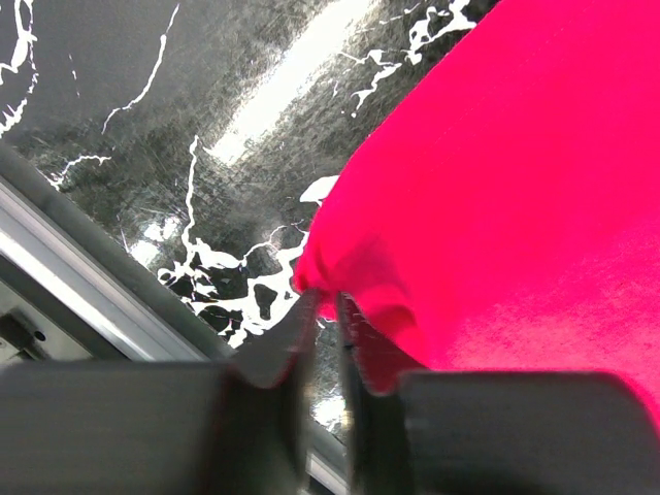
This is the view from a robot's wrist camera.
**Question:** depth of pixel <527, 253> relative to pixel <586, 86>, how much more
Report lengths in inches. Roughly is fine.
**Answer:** 1 inch

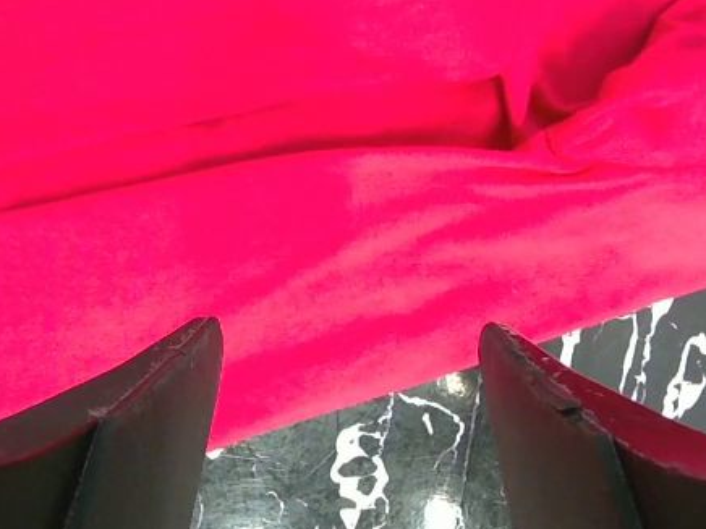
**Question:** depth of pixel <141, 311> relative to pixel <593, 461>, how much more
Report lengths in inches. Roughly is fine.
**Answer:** 5 inches

